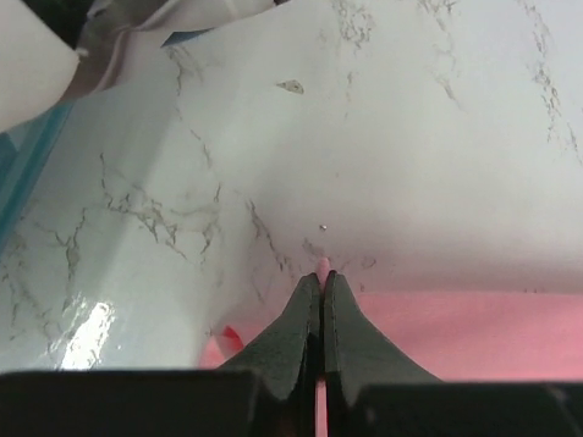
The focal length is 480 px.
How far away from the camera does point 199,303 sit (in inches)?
7.52

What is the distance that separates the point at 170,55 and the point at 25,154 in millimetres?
105

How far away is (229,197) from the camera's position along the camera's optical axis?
0.647 ft

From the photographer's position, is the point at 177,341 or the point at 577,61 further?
the point at 577,61

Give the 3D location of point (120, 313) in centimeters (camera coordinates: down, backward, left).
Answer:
(3.6, -18.5, 6.4)

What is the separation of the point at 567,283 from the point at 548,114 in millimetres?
86

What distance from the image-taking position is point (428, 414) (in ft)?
0.102

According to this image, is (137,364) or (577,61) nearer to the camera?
(137,364)

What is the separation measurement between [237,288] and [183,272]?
22 mm

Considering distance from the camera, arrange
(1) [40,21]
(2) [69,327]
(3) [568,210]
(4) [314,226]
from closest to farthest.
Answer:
(1) [40,21] → (2) [69,327] → (4) [314,226] → (3) [568,210]

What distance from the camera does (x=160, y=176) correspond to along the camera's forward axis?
19.3 centimetres

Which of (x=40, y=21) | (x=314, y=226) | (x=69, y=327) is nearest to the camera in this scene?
(x=40, y=21)

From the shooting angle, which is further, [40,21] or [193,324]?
[193,324]

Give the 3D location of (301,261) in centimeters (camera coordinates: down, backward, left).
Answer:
(1.8, -20.0, -0.4)

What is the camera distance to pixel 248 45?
8.08 inches

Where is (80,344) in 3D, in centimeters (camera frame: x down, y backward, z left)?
(4.7, -18.1, 7.8)

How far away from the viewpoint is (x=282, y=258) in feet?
0.652

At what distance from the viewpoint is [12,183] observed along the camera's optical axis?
0.352 feet

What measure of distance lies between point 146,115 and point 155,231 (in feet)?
0.151

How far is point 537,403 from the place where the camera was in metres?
0.031

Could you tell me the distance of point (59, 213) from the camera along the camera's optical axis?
0.184 meters
